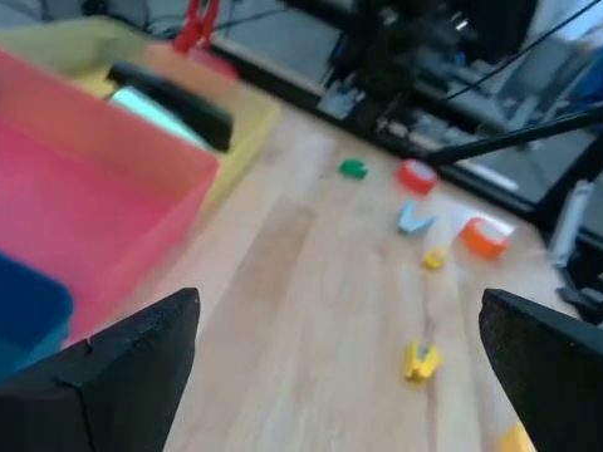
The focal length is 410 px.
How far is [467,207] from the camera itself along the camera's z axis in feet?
2.21

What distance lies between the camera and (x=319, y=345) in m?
0.33

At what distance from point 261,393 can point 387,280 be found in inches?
8.05

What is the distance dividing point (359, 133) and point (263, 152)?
0.777 feet

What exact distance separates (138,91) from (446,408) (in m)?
0.44

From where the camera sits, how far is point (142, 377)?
76mm

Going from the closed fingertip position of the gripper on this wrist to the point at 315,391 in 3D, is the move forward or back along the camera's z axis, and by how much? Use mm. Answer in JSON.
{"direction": "forward", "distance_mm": 191}

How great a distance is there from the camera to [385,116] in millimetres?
725

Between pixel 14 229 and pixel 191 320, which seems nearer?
pixel 191 320

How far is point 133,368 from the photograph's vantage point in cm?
7.3

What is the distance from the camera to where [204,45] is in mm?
605

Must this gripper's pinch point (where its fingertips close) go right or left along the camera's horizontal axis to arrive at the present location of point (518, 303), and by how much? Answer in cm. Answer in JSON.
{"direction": "right", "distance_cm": 4.0}

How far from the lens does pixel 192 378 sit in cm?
27.1

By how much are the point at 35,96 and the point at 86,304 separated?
0.25 meters

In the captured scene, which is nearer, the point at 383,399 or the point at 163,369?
the point at 163,369

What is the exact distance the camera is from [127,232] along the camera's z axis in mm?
345

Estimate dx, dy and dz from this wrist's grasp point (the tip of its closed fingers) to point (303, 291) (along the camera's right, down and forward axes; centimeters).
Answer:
(-0.8, 4.1, 26.6)

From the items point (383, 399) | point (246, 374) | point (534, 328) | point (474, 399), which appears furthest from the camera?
point (474, 399)

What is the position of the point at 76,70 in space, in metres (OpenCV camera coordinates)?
(-0.279, -0.191, 0.499)

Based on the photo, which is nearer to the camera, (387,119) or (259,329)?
(259,329)

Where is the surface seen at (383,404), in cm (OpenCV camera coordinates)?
(6.4, 13.9, 31.4)

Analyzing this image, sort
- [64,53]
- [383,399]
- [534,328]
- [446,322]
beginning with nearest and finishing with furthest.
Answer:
[534,328] → [383,399] → [446,322] → [64,53]

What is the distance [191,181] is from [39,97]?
0.527 ft

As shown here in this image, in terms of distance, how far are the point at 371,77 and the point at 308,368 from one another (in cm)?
52.0

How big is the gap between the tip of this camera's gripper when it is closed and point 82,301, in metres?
0.17

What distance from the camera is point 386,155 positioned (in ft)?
2.34

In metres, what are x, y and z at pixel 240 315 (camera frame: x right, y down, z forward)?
(-0.049, 0.072, 0.326)
